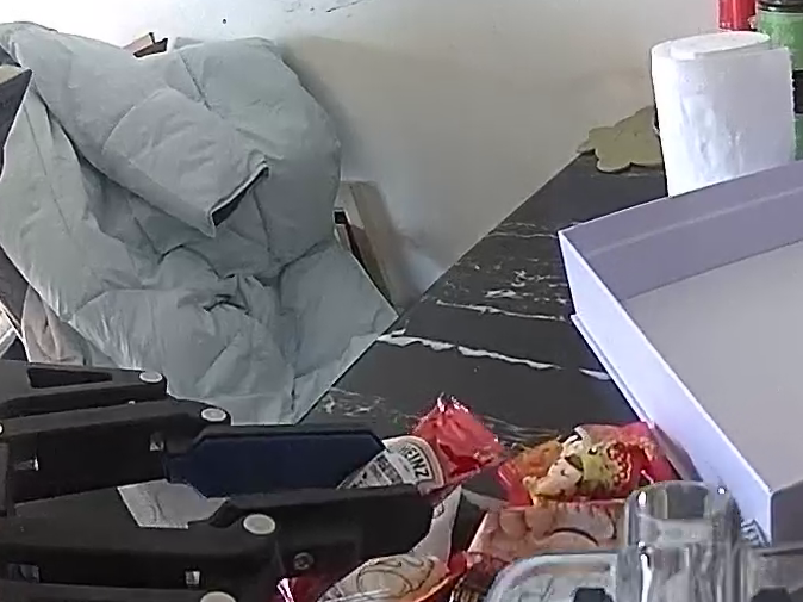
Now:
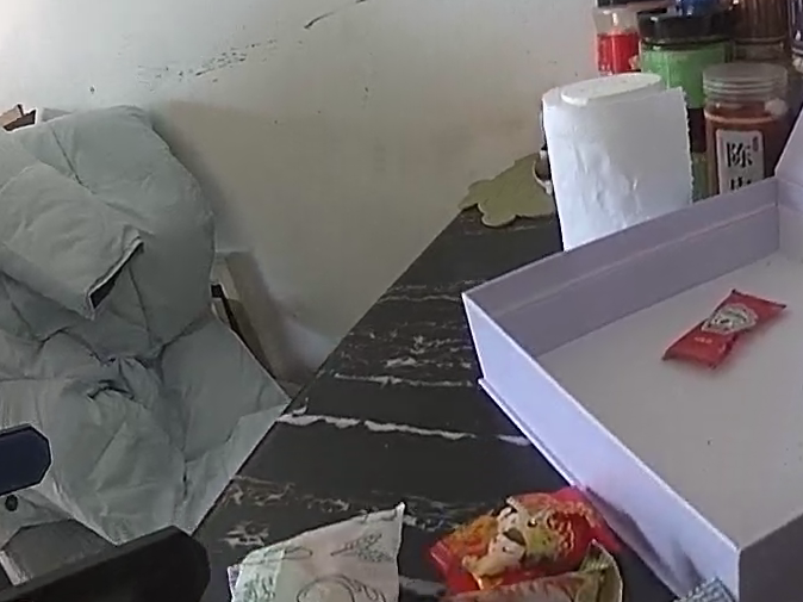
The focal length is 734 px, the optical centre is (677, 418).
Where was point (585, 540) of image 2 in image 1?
[638, 472]
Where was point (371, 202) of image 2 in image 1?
[495, 141]
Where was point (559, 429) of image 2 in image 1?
[634, 367]
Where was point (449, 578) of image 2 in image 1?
[510, 495]
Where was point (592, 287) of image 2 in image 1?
[685, 236]
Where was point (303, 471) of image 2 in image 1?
[394, 387]
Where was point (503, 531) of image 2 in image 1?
[565, 456]
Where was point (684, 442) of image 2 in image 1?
[756, 391]
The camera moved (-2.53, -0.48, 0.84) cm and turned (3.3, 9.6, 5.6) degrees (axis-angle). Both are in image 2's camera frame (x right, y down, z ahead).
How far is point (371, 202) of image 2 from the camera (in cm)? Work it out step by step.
Same point in image 1: (495, 141)
Lens distortion: too large to triangulate
Depth ≈ 75.6 cm
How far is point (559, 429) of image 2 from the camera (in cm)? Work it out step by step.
Same point in image 1: (634, 367)
Lens distortion: small
With the camera's turn undone = (634, 367) rotated by (-3.3, -9.6, -5.6) degrees = (506, 419)
Disparity in x = 506 - 559 = -53 px
Pixels from centre = 506 - 677 = -171 px
Depth = (focal length · move right - pixels from centre · move ahead) / disparity = (734 · (-2.53) - (-171) · 0.84) / (-53) = (-1857.02 - (-143.64)) / (-53) = -1713.38 / (-53) = 32.3 cm
